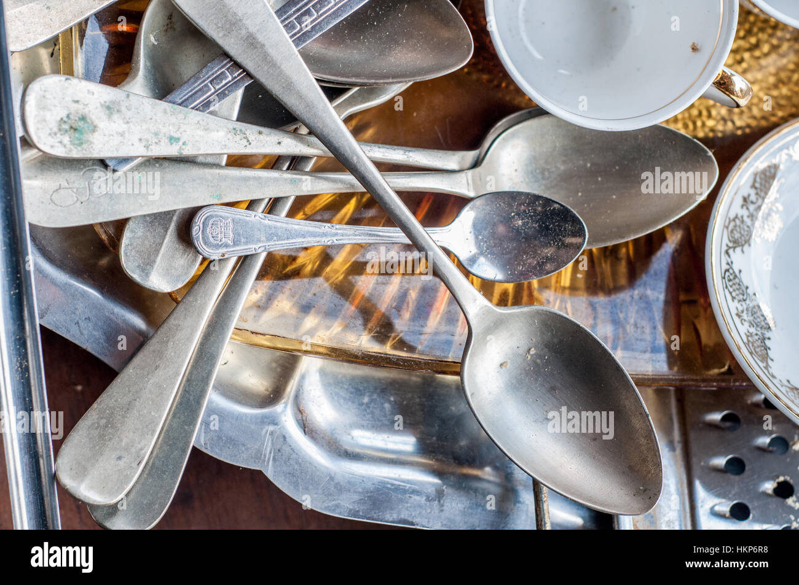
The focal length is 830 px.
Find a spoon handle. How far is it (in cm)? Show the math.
Pixel: (174, 129)
Opposite edges: (24, 113), (474, 161)
Size in pixels = sqrt((474 - 24)^2 + (161 - 113)^2) = 453 px
Actual size: about 12.2 cm
Distance from the camera = focal length * actual size / size in pixels = 830 * 12.2 / 453 = 22.4 cm
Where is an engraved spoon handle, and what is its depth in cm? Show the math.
Pixel: (282, 234)
Opposite edges: (191, 231), (445, 236)
Size in pixels = sqrt((445 - 191)^2 + (236 - 231)^2) = 254 px
Actual size: about 7.5 cm
Distance from the camera = focal length * actual size / size in pixels = 830 * 7.5 / 254 = 24.5 cm
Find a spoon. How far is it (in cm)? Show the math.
Pixel: (503, 167)
Opposite edges: (23, 191), (713, 172)
Size in pixels = sqrt((713 - 23)^2 + (191 - 172)^2) = 690 px
Actual size: about 22.2 cm
Distance from the camera = focal length * actual size / size in pixels = 830 * 22.2 / 690 = 26.7 cm
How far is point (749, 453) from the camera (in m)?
0.29
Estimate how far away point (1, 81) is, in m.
0.21
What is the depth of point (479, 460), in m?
0.28
